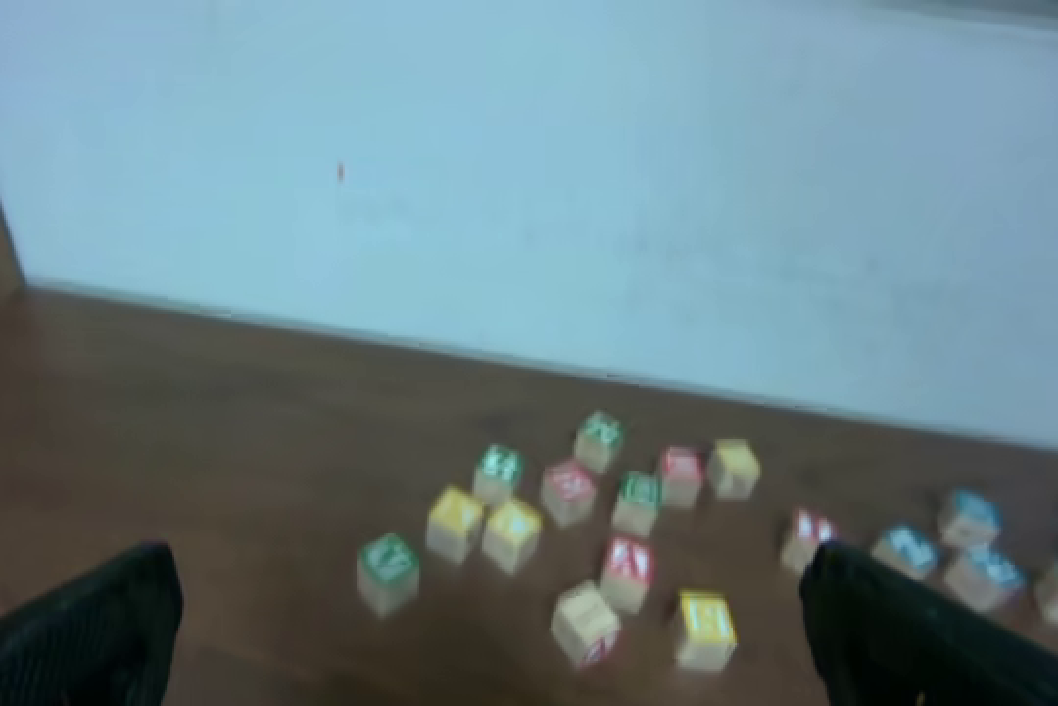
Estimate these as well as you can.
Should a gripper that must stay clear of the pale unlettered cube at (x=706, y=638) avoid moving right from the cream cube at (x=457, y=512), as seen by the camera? yes
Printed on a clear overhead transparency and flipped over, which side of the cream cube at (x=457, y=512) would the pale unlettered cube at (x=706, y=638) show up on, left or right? left
